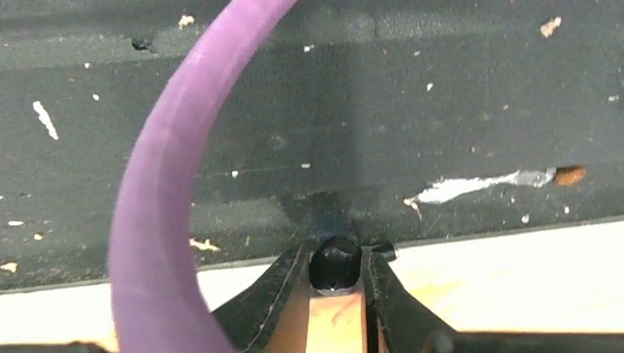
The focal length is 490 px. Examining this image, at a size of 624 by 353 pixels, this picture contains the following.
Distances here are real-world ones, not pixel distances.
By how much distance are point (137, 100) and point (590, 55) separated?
0.328 ft

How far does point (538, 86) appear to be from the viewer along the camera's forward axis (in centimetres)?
11.1

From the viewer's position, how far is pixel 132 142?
114 millimetres

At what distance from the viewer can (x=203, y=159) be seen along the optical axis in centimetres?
11.8

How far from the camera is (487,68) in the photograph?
108 millimetres

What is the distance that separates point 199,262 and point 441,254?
0.258 feet

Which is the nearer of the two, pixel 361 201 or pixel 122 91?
pixel 122 91

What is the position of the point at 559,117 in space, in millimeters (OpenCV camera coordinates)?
(61, -14, 116)

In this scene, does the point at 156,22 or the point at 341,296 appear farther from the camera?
the point at 341,296

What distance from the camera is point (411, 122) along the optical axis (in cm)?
11.5

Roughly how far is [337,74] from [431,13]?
23 mm

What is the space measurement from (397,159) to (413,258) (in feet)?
0.163

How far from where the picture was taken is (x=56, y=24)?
99mm

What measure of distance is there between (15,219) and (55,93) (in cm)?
3.7

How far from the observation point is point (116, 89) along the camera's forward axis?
10.7 cm

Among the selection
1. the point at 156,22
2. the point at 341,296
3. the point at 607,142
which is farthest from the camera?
the point at 341,296

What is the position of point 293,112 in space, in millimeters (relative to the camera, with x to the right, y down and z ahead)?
(-4, -14, 112)

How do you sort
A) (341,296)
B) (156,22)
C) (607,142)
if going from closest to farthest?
1. (156,22)
2. (607,142)
3. (341,296)

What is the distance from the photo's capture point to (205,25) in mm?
101

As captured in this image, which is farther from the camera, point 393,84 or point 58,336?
point 58,336

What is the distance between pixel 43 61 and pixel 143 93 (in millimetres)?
19

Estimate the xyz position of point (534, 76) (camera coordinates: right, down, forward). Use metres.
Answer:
(0.051, -0.023, 0.110)

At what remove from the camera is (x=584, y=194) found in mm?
156
